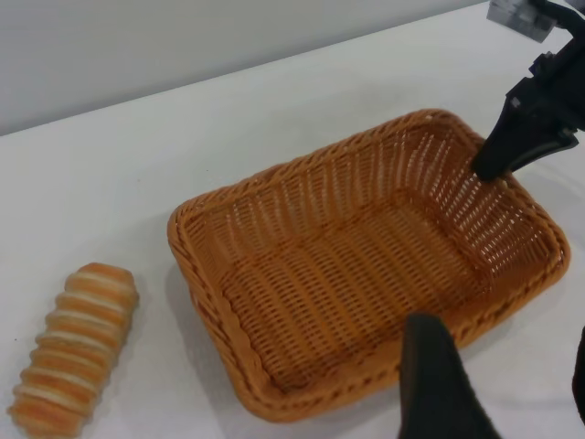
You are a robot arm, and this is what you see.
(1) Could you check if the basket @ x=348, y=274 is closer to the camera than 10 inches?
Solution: No
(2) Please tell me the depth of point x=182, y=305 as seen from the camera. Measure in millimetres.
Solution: 510 millimetres
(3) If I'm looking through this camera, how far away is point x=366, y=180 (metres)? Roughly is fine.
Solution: 0.56 metres
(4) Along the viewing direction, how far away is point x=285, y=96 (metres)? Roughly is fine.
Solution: 0.69 metres
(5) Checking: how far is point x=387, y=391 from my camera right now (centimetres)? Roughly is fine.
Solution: 48 centimetres
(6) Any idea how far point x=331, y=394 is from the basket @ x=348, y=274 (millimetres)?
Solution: 170 millimetres
